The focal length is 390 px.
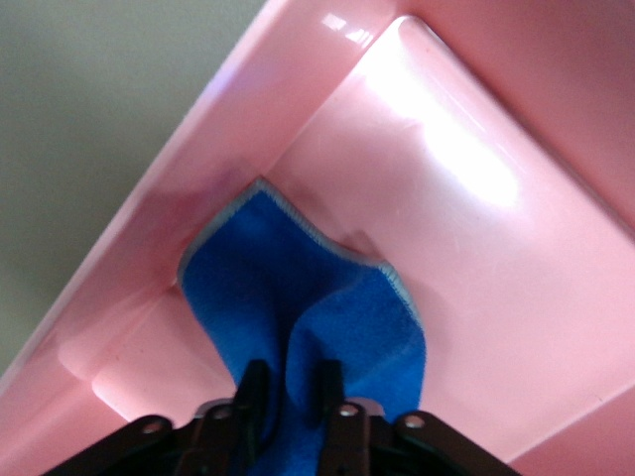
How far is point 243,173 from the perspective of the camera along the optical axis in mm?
177

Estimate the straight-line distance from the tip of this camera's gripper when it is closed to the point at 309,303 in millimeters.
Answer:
35

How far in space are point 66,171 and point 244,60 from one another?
0.587 ft

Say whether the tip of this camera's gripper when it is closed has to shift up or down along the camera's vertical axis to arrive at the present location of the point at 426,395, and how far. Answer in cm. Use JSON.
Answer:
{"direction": "down", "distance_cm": 3.4}

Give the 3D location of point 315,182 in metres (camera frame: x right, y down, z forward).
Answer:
(-0.003, -0.029, 0.200)

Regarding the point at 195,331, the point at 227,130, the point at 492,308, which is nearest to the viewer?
the point at 227,130

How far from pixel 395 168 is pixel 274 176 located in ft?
0.205

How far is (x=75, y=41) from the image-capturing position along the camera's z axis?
0.649ft

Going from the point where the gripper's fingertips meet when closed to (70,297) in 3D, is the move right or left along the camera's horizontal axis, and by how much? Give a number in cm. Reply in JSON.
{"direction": "left", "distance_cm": 7.1}

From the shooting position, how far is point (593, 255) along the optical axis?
7.58 inches

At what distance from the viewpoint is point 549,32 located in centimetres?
16.8

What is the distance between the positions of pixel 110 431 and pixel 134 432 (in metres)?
0.186

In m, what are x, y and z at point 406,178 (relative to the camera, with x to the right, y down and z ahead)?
(0.043, -0.031, 0.194)

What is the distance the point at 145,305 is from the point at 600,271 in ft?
0.822

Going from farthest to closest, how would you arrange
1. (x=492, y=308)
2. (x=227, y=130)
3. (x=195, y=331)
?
(x=195, y=331) > (x=492, y=308) > (x=227, y=130)

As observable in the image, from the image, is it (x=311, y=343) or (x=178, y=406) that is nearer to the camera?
(x=311, y=343)

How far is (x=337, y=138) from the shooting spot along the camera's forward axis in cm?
19.1

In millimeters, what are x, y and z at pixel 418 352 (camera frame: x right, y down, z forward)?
(43, 49, 166)

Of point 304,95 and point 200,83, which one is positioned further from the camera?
point 200,83

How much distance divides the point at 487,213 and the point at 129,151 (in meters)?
0.195

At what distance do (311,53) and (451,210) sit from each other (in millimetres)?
108

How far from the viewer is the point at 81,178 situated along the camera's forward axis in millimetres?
220

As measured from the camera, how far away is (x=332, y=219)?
20.4 centimetres

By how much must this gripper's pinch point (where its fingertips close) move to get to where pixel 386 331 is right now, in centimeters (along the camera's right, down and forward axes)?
(3.9, -2.0, 0.0)

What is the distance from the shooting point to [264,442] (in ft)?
0.448

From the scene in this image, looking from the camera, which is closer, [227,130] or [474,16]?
[227,130]

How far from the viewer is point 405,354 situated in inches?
6.44
